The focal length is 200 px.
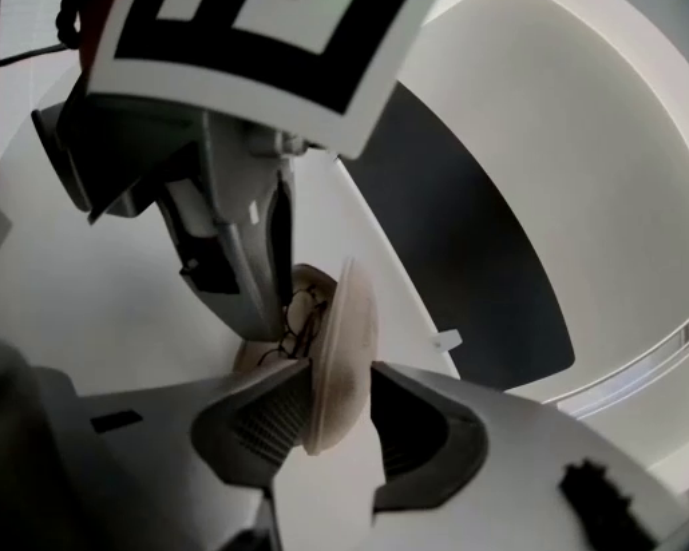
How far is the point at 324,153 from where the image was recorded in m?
0.471

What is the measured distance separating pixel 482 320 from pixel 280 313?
1.245 feet

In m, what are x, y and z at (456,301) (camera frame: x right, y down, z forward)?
(0.221, 0.054, 0.369)

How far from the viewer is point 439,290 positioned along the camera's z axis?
38.7 cm

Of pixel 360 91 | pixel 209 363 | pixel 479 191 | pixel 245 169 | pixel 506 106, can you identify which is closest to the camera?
pixel 360 91

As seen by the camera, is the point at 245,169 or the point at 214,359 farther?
the point at 214,359

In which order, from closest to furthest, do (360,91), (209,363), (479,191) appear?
(360,91) → (209,363) → (479,191)

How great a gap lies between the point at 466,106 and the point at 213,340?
0.737 meters

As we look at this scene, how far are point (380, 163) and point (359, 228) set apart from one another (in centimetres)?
16.4

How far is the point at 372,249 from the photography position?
1.315 feet

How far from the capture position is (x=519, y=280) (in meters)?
0.293

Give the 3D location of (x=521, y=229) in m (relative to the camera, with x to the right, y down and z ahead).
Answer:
(0.306, -0.075, 0.278)

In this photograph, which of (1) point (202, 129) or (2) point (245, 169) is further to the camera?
(2) point (245, 169)

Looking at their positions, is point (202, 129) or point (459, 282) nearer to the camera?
point (202, 129)

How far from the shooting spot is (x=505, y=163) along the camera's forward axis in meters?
0.396

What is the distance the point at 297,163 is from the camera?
35.4 cm

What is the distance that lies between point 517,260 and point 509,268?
0.020m

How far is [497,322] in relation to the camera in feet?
1.074

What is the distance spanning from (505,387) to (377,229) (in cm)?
44.3

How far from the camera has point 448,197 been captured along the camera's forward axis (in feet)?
1.122

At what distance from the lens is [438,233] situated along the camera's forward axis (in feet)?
1.209

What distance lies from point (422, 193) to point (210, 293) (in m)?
0.398

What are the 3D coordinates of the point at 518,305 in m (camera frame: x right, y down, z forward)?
(0.314, 0.060, 0.299)
